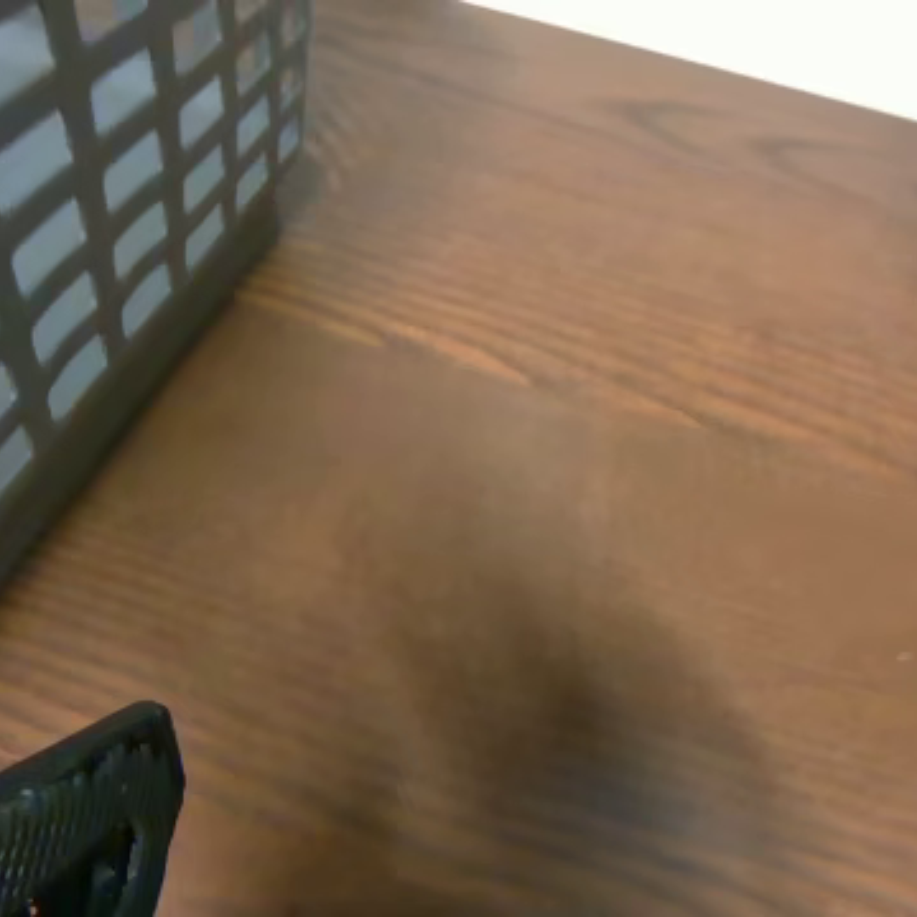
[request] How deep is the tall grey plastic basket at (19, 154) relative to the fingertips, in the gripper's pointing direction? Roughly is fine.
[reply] 11 centimetres
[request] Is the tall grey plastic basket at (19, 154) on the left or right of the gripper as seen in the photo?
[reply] left
